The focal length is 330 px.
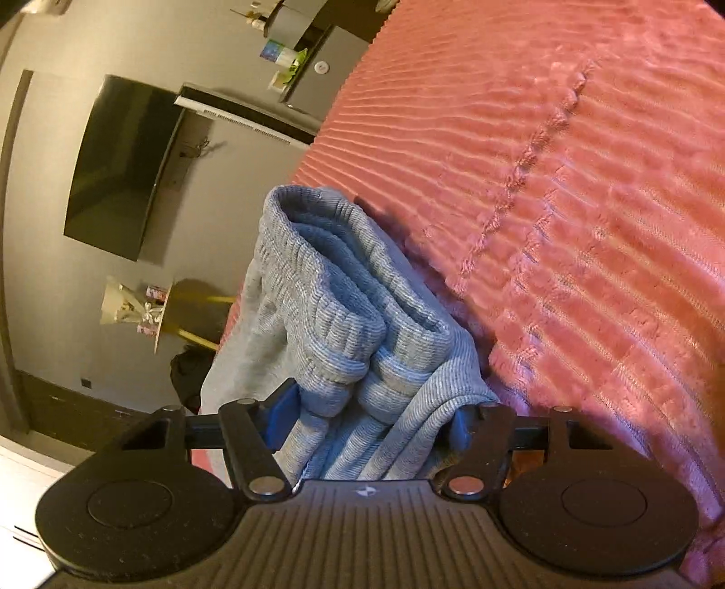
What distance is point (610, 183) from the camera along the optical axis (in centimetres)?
10.4

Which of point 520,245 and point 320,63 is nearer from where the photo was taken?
point 520,245

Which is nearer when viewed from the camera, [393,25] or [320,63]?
[393,25]

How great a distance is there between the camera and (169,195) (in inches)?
62.80

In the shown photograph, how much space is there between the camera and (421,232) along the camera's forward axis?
0.686ft

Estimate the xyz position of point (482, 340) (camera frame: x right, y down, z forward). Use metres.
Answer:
(0.055, 0.015, 0.151)

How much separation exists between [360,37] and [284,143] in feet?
2.454

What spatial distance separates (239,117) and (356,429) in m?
1.559

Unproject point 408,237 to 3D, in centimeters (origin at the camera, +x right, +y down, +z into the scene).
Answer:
(3.0, -4.6, 22.0)

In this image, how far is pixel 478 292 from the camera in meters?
0.161

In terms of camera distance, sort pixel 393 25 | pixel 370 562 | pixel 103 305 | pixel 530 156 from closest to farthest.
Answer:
pixel 370 562, pixel 530 156, pixel 393 25, pixel 103 305

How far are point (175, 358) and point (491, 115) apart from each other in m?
2.354

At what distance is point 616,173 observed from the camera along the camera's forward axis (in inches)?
3.97

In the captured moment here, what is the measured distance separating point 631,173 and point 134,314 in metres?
2.027

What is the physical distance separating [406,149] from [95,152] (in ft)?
6.141

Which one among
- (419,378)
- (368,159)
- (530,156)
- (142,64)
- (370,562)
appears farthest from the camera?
(142,64)

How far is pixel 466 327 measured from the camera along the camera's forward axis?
0.535ft

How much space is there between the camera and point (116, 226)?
4.867 ft

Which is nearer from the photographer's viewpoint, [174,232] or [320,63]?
[320,63]

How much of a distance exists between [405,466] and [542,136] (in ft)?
0.524

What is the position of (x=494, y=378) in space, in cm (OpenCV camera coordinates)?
(5.7, 3.1, 13.9)

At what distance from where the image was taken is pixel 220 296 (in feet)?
6.629

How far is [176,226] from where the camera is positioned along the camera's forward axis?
5.593ft
